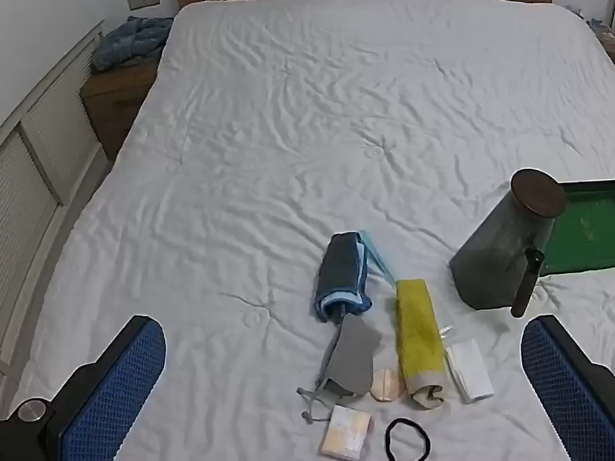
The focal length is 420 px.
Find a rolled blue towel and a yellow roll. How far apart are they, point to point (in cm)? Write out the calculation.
Rolled blue towel: pixel (341, 278), depth: about 66.2 cm
Yellow roll: pixel (419, 340), depth: about 57.7 cm
Gap in the image plane: about 13.6 cm
Depth gap = 66.2 - 57.7 = 8.5 cm
Straight-line distance = sqrt(gap in the image plane^2 + depth gap^2) = sqrt(13.6^2 + 8.5^2) = 16.0 cm
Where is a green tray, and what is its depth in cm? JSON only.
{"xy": [607, 227], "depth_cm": 77.3}
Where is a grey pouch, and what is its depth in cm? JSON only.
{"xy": [351, 360], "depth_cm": 56.8}
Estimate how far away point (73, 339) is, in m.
0.591
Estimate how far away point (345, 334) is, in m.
0.603
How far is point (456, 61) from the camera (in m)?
1.278
